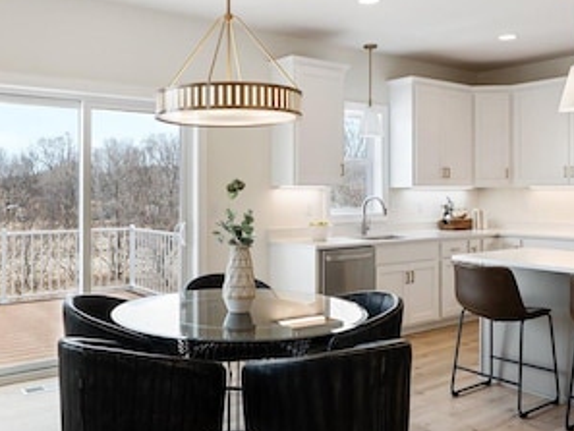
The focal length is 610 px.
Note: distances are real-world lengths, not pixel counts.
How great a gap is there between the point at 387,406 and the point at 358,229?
12.9ft

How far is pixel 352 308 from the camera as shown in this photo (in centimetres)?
302

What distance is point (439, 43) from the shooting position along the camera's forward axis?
587cm

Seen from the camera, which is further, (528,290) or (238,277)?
(528,290)

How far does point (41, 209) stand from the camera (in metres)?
4.21

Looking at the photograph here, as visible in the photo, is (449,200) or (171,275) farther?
(449,200)

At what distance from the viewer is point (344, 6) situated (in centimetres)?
462

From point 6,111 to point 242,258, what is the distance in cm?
226

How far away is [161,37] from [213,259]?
1803 millimetres

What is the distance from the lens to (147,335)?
8.00 feet

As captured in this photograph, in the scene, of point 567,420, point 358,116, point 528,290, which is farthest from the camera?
point 358,116

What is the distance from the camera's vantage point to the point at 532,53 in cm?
640

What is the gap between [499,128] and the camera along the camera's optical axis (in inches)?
263

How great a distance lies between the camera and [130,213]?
182 inches

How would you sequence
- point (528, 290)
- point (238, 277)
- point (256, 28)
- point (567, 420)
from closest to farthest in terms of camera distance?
point (238, 277) < point (567, 420) < point (528, 290) < point (256, 28)

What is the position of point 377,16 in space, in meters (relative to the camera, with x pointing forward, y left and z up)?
(4.89, -0.72, 1.60)

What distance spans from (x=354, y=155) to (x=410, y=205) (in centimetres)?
90

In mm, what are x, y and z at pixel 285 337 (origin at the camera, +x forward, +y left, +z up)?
(2418, 13, -479)

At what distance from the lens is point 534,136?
256 inches

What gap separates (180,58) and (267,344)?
2.95 m

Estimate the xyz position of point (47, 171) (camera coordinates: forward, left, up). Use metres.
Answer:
(4.22, 1.71, 0.32)

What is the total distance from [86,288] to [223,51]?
2187mm

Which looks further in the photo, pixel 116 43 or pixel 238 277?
pixel 116 43
